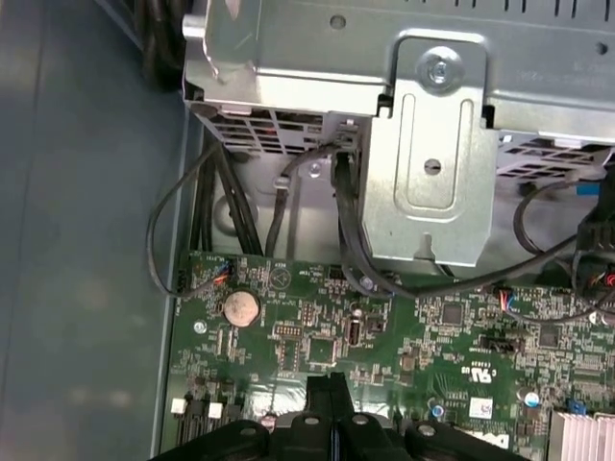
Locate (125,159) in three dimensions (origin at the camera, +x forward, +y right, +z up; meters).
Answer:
(0.154, -0.073, 0.030)

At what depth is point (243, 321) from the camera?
0.715ft

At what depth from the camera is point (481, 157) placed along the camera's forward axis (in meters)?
0.142

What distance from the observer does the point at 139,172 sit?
169 millimetres

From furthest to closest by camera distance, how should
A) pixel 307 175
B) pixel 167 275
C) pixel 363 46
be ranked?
pixel 307 175, pixel 167 275, pixel 363 46

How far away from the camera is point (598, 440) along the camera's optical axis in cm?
21.2

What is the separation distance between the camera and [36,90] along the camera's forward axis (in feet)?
0.340

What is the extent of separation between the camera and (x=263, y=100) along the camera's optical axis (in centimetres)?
14.5

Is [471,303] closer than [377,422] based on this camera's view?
No

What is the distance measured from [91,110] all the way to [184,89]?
0.035 metres

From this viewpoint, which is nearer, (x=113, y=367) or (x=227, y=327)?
(x=113, y=367)

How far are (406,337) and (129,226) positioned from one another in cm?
16.1

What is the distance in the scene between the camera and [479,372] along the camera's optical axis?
221 millimetres

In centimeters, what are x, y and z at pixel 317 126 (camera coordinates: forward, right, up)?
(16.6, 0.5, 4.7)

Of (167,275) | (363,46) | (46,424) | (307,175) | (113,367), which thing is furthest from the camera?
(307,175)

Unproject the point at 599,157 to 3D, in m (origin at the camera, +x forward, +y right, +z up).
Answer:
(0.158, 0.123, 0.032)

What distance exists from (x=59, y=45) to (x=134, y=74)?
0.045 m

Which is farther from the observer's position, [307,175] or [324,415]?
[307,175]

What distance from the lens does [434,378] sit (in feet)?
0.727

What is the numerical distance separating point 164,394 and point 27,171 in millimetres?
163

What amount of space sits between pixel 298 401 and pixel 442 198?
148 millimetres

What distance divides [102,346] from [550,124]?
195 mm

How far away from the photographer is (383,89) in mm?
144
